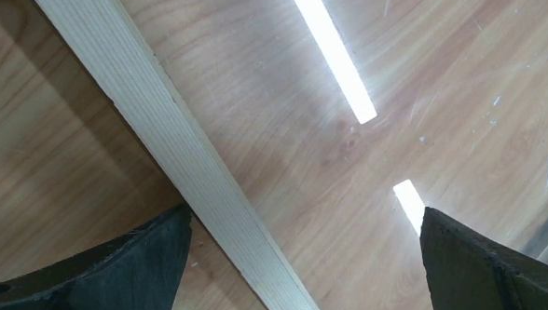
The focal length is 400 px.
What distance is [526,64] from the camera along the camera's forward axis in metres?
0.25

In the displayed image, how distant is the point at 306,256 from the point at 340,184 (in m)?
0.04

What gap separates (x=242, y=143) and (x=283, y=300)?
0.07 metres

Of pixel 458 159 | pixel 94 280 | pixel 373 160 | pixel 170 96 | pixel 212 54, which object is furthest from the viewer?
pixel 458 159

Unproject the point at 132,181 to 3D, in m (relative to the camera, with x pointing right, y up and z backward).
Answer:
(-0.049, -0.010, -0.145)

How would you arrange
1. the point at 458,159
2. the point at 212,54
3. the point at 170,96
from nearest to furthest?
the point at 170,96, the point at 212,54, the point at 458,159

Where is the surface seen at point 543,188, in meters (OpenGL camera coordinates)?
(0.215, -0.026, -0.301)

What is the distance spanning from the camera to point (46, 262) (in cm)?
13.6

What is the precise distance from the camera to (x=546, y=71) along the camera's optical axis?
26.7cm

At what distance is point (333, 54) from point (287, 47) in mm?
23

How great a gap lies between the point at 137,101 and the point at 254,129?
0.05m

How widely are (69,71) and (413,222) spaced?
0.609ft

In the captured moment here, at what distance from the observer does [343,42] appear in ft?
0.58

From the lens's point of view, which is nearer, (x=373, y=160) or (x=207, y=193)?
(x=207, y=193)

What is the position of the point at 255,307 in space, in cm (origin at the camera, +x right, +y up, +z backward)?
(-0.8, -7.0, -18.3)

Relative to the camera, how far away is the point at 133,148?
142mm

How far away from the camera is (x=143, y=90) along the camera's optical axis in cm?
12.3

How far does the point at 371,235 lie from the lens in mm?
211

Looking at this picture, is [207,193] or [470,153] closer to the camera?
[207,193]

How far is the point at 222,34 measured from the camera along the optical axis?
150 mm

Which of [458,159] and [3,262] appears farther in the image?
[458,159]

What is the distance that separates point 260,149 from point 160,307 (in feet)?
0.24

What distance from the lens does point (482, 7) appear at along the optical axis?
218mm
